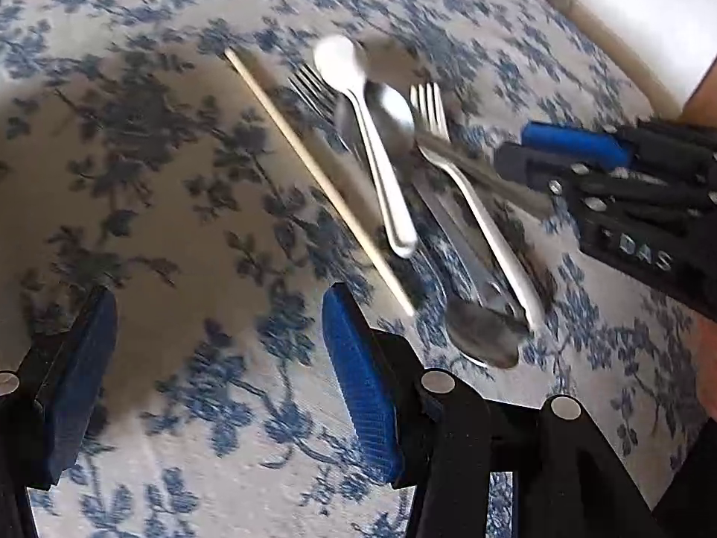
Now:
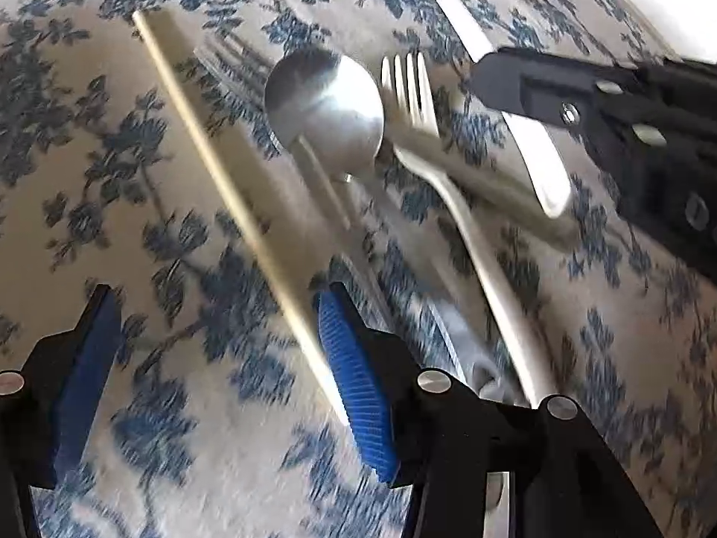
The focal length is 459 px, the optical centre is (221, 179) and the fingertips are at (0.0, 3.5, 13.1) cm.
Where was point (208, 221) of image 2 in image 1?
[305, 193]
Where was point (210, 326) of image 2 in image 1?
[315, 257]
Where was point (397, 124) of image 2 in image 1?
[422, 132]
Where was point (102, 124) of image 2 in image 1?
[220, 130]
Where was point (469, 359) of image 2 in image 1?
[480, 280]
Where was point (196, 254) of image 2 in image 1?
[301, 213]
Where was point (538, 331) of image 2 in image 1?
[526, 265]
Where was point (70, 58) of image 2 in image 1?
[182, 82]
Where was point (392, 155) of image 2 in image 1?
[419, 152]
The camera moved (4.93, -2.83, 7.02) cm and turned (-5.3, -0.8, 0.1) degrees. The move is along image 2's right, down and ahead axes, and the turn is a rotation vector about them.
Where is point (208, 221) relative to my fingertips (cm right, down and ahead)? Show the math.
Same point in image 1: (305, 193)
Lens distortion: small
Corrected for the turn = (305, 193) rotated by (5.3, 0.8, -0.1) degrees = (312, 150)
Parallax in x = 312 − 208 = 104 px
Pixels from centre = 312 − 221 = 91 px
Depth = (focal length × move right − pixels from centre × move ahead) / parallax = (459 × 4.93 − 91 × 7.02) / 104 = (2262.87 − 638.82) / 104 = 1624.05 / 104 = 15.6 cm
Right of the camera = (x − centre x) × depth / focal length = (208 − 221) × 15.6 / 459 = -0.4 cm
Down from the camera = (y − centre y) × depth / focal length = (221 − 179) × 15.6 / 459 = 1.4 cm
From the fingertips = (right, down, depth) − fingertips = (-0.4, 1.4, 15.6) − (0.0, 3.5, 13.1) = (-0.4, -2.1, 2.5) cm
Between the fingers? no
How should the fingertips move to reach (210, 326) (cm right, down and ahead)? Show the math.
Same point in image 1: (315, 257)
Lens distortion: small
Corrected for the turn = (315, 257) rotated by (5.3, 0.8, -0.1) degrees = (321, 214)
Parallax in y = 214 − 326 = -112 px
Pixels from centre = 214 − 179 = 35 px
Depth = (focal length × move down − pixels from centre × move ahead) / parallax = (459 × (-2.83) − 35 × 7.02) / (-112) = (-1298.97 − 245.7) / (-112) = -1544.67 / (-112) = 13.8 cm
Right of the camera ≈ -0.3 cm
Down from the camera ≈ 4.6 cm
From the fingertips = (right, down, depth) − fingertips = (-0.3, 4.6, 13.8) − (0.0, 3.5, 13.1) = (-0.3, 1.1, 0.7) cm
Between the fingers? maybe
